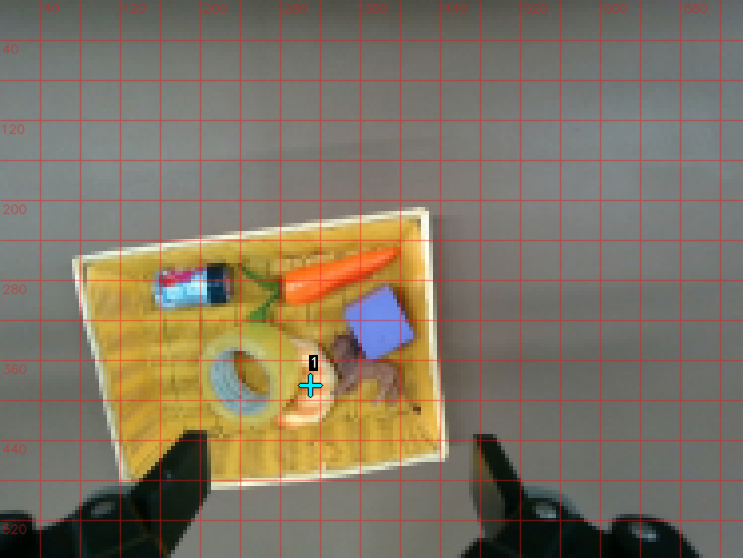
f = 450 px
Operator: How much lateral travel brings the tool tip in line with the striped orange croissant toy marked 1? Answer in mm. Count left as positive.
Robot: +62
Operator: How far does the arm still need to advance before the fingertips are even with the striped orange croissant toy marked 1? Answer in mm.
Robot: 364
